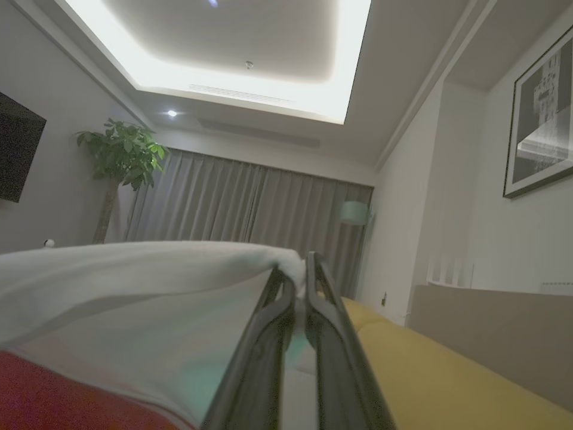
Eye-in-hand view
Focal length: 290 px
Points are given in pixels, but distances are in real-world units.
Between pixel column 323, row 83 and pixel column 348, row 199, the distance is 4.9 feet.
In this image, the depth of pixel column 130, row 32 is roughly 8.6 feet.
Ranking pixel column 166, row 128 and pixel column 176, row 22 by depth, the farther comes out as pixel column 166, row 128.
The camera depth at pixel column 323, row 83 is 8.7 feet.
